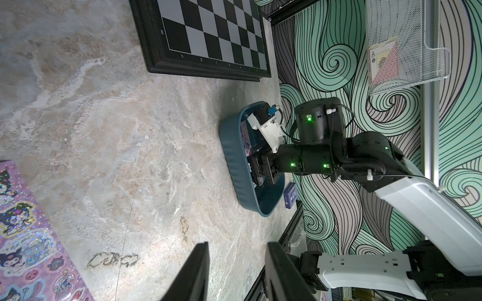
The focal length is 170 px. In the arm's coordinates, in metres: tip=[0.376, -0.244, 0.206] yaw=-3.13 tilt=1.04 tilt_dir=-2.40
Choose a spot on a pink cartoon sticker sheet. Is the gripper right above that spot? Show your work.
Pink cartoon sticker sheet: pixel (39, 274)
Spot straight below the gripper: (118, 210)
Error right in the picture ≈ -0.062 m
Error up in the picture ≈ -0.048 m
Picture right, in the arm's axes = (cos(yaw), sin(yaw)) = (cos(-3.13), sin(-3.13)) = (-1.000, -0.012)
Picture up, in the arm's axes = (-sin(yaw), cos(yaw)) = (0.012, -1.000)
Move = error right * picture right + error up * picture up = -0.062 * (-1.000, -0.012) + (-0.048) * (0.012, -1.000) = (0.061, 0.049) m
Target = tip + move = (0.376, -0.244) + (0.061, 0.049) = (0.437, -0.195) m
Distance to move = sqrt(0.061^2 + 0.049^2) = 0.078 m
Lined up (within 0.02 m)? 0.078 >= 0.02, so no
